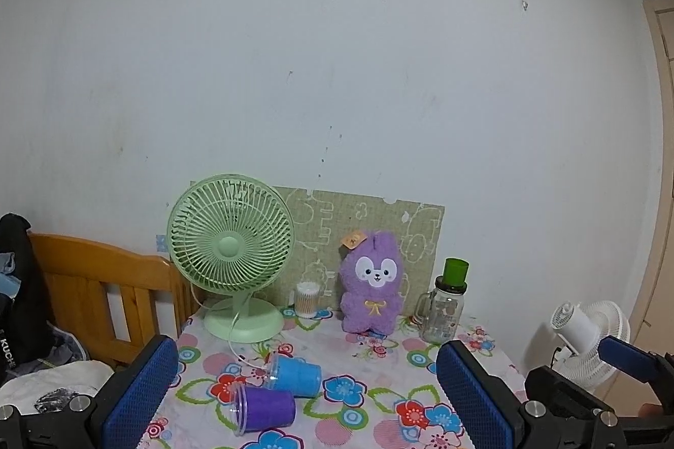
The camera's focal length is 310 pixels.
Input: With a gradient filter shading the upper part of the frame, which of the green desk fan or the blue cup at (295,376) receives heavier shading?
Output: the green desk fan
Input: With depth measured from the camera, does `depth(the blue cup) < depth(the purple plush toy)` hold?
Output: yes
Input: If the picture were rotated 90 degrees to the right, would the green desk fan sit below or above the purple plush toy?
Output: above
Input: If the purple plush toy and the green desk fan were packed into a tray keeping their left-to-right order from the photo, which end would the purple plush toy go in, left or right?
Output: right
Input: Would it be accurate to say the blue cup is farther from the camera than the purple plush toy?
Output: no
